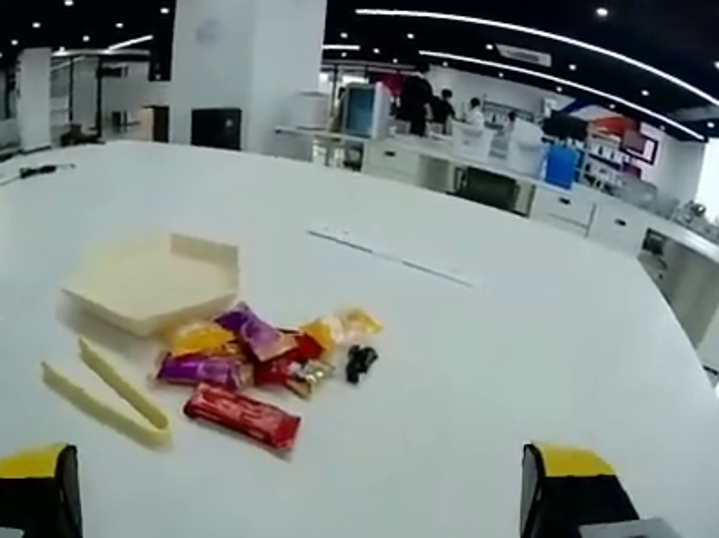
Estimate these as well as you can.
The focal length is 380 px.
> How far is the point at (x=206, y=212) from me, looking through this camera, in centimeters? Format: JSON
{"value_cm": 69}
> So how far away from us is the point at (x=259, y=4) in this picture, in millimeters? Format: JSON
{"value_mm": 2497}
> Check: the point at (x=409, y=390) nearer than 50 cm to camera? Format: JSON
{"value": true}
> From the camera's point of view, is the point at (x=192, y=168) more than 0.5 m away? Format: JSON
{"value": true}
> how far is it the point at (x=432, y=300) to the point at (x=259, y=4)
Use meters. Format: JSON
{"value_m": 3.10}
